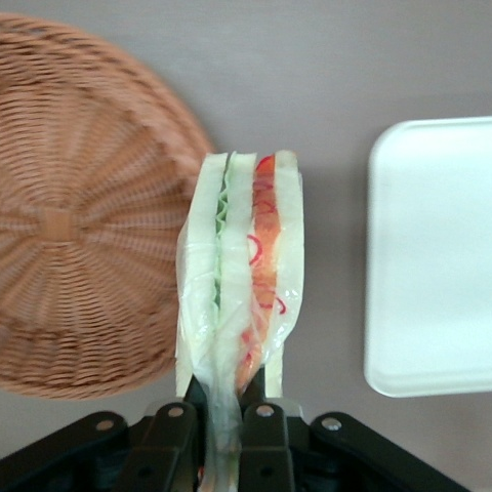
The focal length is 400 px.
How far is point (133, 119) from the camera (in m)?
0.304
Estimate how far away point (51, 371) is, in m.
0.348
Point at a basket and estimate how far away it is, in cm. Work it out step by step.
Pixel: (45, 205)
Opposite edges: (71, 28), (71, 398)
Span in pixels = 398 − 28 = 370 px
Actual span ≈ 28.6 cm
Distance = focal length × actual span ÷ span in pixels = 400 × 28.6 ÷ 370 = 30.9 cm
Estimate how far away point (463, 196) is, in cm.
34.7
